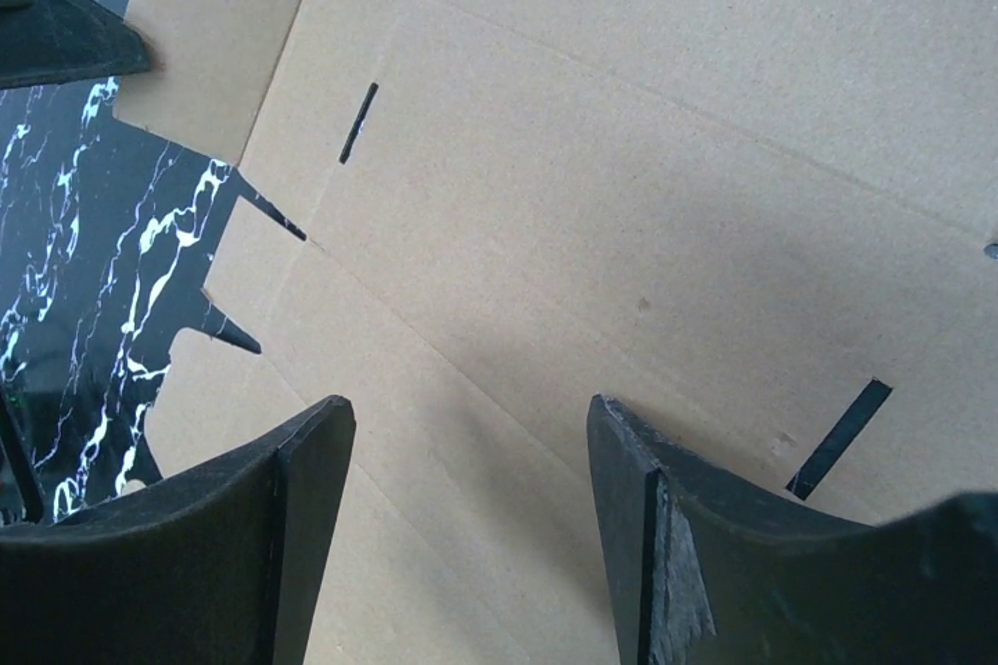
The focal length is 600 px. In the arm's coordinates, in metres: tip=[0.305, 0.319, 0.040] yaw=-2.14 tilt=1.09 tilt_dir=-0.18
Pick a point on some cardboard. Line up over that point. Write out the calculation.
Cardboard: at (666, 204)
Going straight down, the gripper lands at: (518, 407)
Gap right in the image ≈ 0.044 m
Gap up in the image ≈ 0.050 m
Image right, in the arm's axes = (cos(yaw), sin(yaw)) = (cos(-2.14), sin(-2.14)) = (-0.539, -0.842)
Image up, in the arm's axes = (-sin(yaw), cos(yaw)) = (0.842, -0.539)
Move = gap right · image right + gap up · image up = 0.044 · (-0.539, -0.842) + 0.050 · (0.842, -0.539) = (0.018, -0.064) m
Goal = tip + move = (0.305, 0.319) + (0.018, -0.064) = (0.323, 0.255) m
Distance to move = √(0.018² + (-0.064)²) = 0.066 m
Lined up already (within 0.02 m)? 0.066 ≥ 0.02, so no
